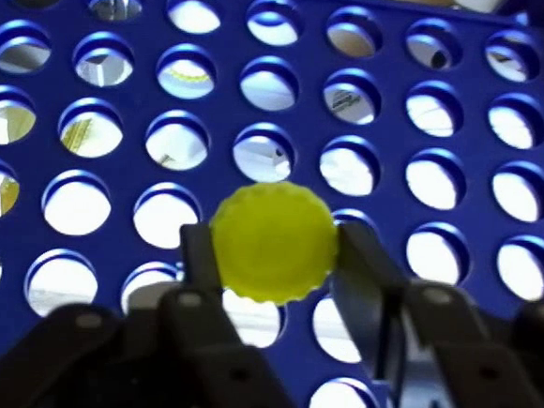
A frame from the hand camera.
What is the Euclidean distance between the upright blue rack at x=210, y=176 and point x=219, y=238? A rough figure will do. Tell me briefly.
Estimated: 4 inches.
Depth check: is the yellow disc at x=274, y=243 in front of point x=325, y=7 from the camera's point of view?
yes
What's the depth of the upright blue rack at x=210, y=176 in this frame? A rough figure will do. Tell me briefly.
It's about 10 inches away.
